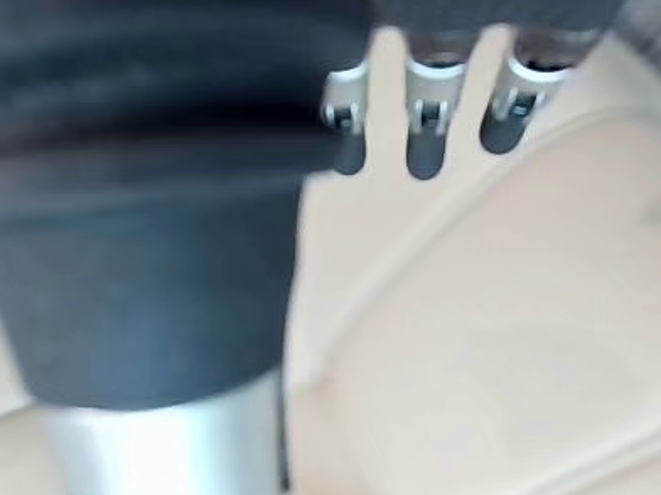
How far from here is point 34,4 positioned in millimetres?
50

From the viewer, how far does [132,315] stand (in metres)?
0.063

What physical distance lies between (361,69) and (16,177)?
7.6 cm

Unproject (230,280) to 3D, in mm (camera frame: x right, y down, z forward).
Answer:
(-13, 4, 65)

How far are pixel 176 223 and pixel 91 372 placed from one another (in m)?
0.024

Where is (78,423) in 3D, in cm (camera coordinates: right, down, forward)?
(-3.4, 2.4, 6.8)

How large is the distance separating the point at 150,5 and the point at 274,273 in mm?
33

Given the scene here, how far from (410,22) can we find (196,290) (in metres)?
0.056

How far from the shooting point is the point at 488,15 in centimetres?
8.7

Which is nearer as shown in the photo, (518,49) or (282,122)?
(282,122)

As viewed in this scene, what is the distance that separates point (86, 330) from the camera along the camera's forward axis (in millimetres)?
64

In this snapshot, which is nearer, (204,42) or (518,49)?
(204,42)

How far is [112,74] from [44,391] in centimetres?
4.3

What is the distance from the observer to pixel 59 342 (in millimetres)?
65

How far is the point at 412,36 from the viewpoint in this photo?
0.101m

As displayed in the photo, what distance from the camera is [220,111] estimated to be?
5.8 centimetres

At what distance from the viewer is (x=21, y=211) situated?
0.057 meters

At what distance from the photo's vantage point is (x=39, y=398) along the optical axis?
0.229 feet

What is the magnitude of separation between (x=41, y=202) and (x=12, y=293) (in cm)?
1.5

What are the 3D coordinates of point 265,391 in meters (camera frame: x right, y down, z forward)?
(-0.009, 0.021, 0.073)
